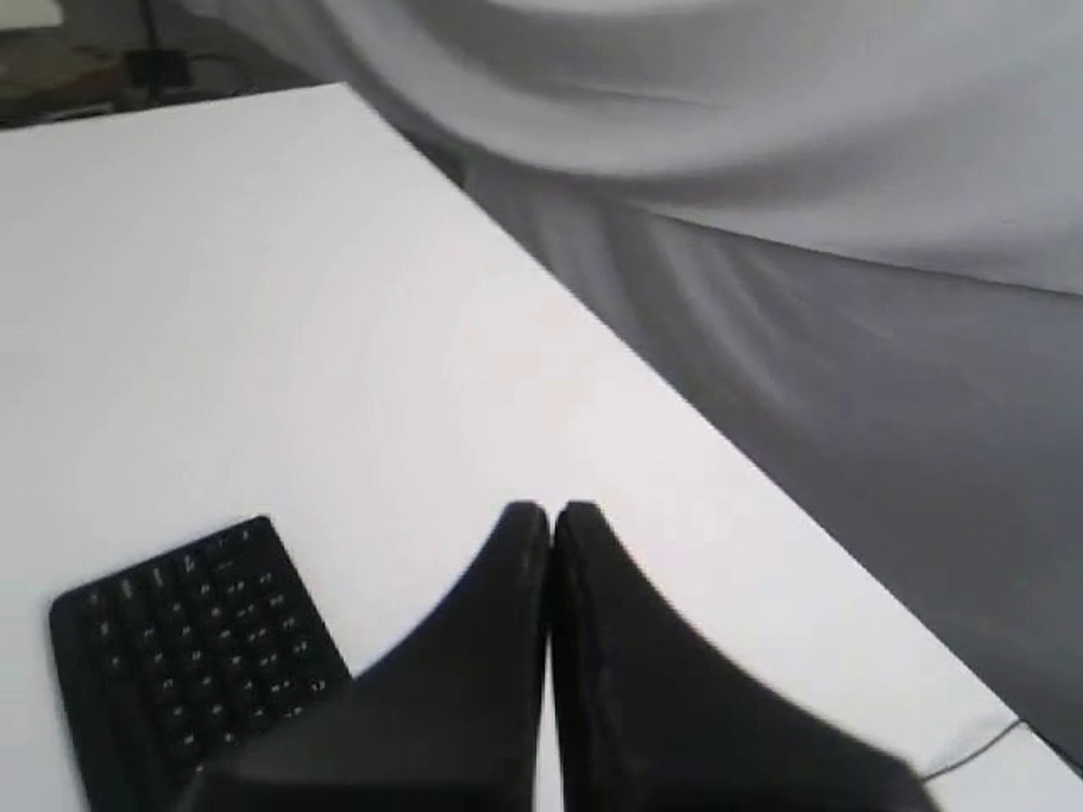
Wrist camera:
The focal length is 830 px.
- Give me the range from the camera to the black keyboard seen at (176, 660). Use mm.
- 507 mm, roughly.
